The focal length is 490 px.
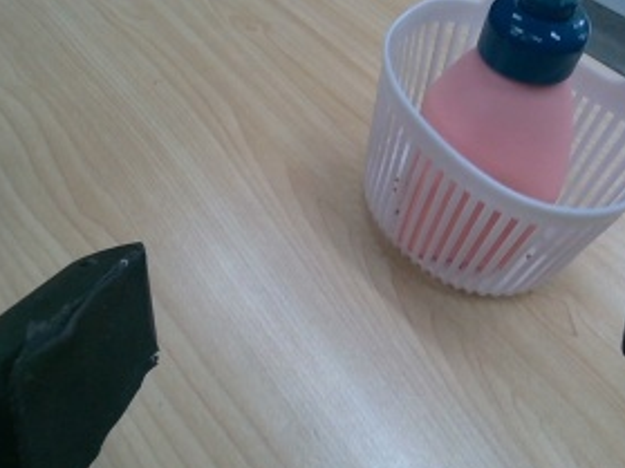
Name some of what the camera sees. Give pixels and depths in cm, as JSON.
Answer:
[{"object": "pink bottle", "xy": [498, 119], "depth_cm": 18.3}, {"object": "blue cap", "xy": [536, 30], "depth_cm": 16.4}]

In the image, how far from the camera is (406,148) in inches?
8.20

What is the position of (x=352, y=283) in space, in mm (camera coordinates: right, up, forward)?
(22, -26, 256)

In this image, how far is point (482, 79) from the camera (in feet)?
0.597

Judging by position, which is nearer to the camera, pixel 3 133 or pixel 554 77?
pixel 554 77

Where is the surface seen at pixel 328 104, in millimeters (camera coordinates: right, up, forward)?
(11, 89, 335)

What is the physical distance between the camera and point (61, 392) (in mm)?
65

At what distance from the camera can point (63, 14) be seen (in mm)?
387

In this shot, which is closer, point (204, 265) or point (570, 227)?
point (570, 227)

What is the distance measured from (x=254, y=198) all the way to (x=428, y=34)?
13.3cm

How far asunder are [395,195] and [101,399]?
182mm

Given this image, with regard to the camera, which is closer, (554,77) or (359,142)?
(554,77)

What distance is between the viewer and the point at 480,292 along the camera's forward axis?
0.245 meters

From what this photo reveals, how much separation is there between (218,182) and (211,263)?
0.183ft

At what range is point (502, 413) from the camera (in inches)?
8.63

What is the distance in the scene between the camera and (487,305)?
250 millimetres

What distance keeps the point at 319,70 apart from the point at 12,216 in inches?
8.54

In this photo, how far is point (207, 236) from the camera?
0.893 feet
